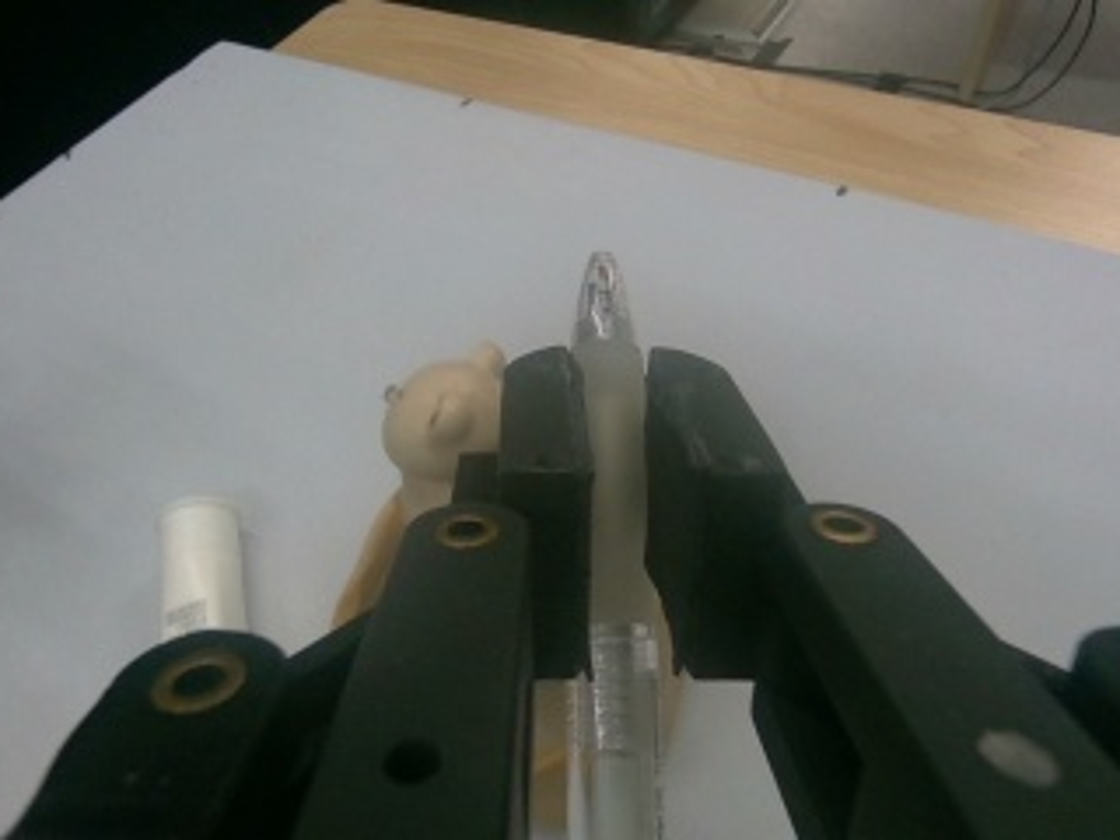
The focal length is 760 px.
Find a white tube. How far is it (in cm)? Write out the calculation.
Pixel: (204, 603)
Opposite edges: (163, 569), (240, 566)
Apparent span = sqrt((240 - 163)^2 + (569 - 566)^2) = 77 px
Real span ≈ 2.2 cm
Distance = focal length * real span / apparent span = 760 * 2.2 / 77 = 21.7 cm
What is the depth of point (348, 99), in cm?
42.1
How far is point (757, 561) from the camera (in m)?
0.077
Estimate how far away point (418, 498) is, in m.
0.165
